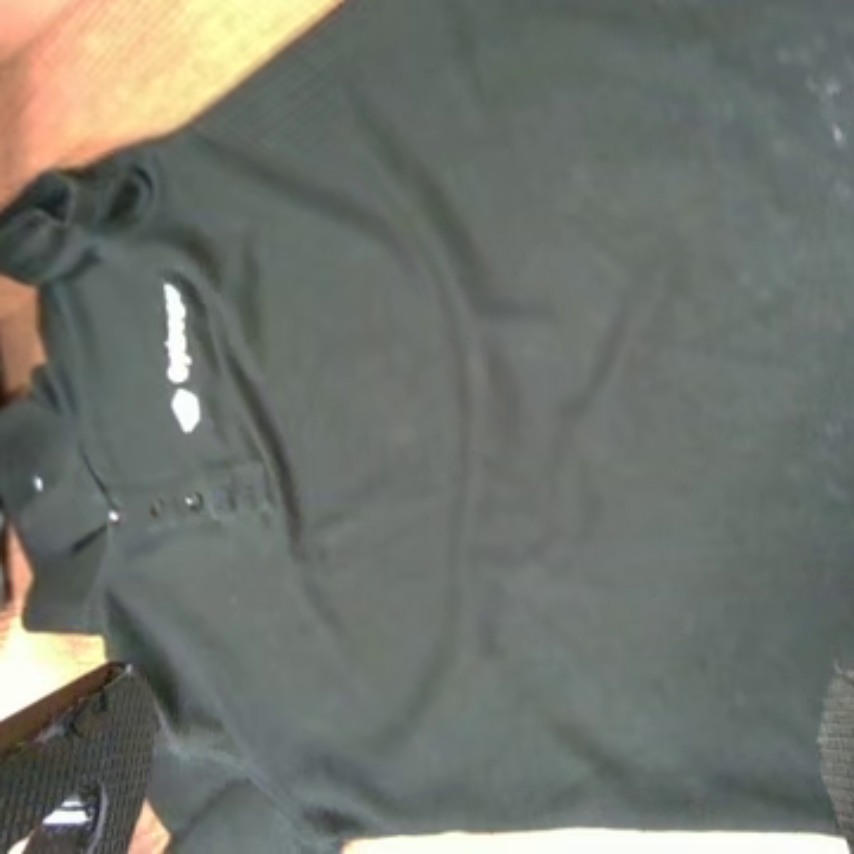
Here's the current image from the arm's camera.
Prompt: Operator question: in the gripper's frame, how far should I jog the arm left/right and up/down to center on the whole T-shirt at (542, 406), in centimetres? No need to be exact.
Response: In gripper coordinates, pointing the fingers straight at the whole T-shirt at (542, 406) calls for a shift of 2 centimetres right and 7 centimetres down.

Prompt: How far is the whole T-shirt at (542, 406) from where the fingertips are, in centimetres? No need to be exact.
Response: Measured at the fingertips, my distance to the whole T-shirt at (542, 406) is 27 centimetres.

